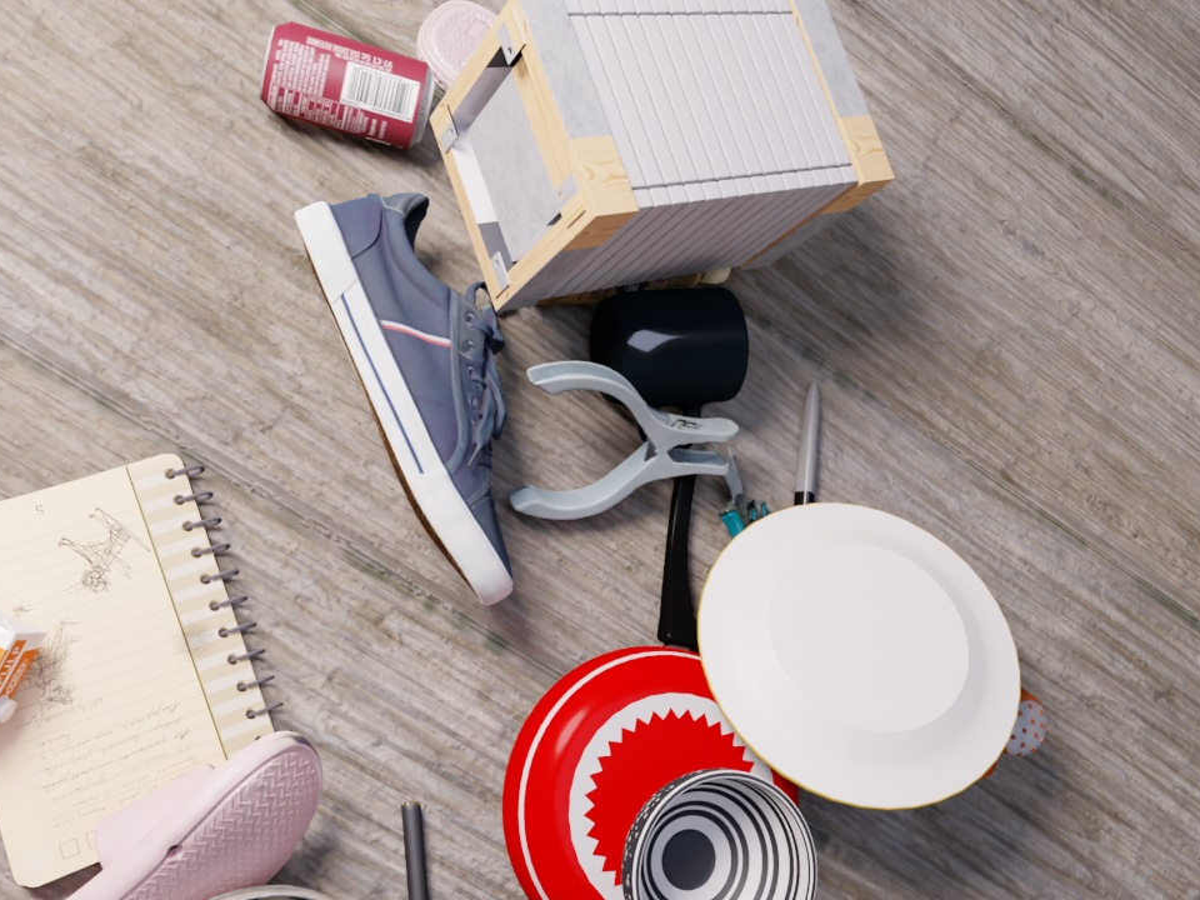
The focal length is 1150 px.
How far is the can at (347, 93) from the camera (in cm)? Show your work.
Opposite edges: (265, 62), (430, 110)
Real size across the view ≈ 12.3 cm
Apparent size = √((430 - 265)² + (110 - 62)²) = 172 px
Distance from the camera = focal length × real size / apparent size = 1150 × 12.3 / 172 = 82.2 cm
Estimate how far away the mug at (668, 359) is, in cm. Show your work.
Opposite edges: (588, 351), (750, 351)
Real size across the view ≈ 11.8 cm
Apparent size = 750 - 588 = 162 px
Distance from the camera = focal length × real size / apparent size = 1150 × 11.8 / 162 = 83.8 cm
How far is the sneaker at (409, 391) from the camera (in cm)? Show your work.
Opposite edges: (344, 201), (506, 597)
Real size across the view ≈ 28.8 cm
Apparent size = √((506 - 344)² + (597 - 201)²) = 428 px
Distance from the camera = focal length × real size / apparent size = 1150 × 28.8 / 428 = 77.4 cm
